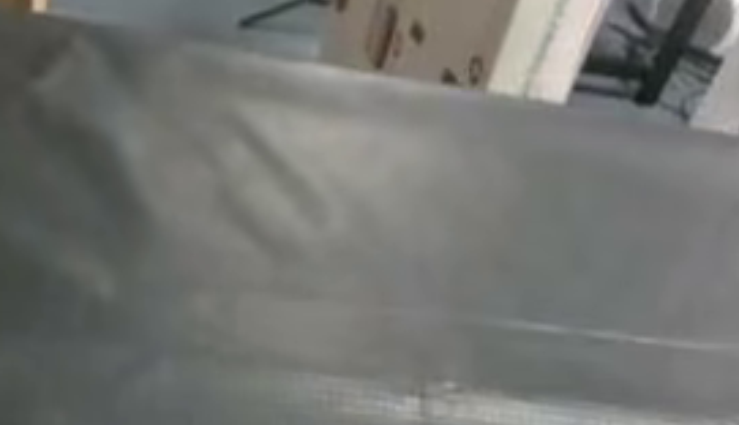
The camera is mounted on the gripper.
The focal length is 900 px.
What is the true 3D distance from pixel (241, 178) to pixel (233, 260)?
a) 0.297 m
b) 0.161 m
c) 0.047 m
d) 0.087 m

c

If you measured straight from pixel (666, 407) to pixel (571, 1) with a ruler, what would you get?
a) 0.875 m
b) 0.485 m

a

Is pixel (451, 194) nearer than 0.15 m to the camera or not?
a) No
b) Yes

a

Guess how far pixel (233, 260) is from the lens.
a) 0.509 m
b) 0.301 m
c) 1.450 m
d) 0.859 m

b

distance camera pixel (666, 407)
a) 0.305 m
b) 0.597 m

a

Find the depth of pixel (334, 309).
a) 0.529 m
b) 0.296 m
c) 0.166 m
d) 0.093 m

b

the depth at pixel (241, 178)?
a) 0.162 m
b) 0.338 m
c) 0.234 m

b

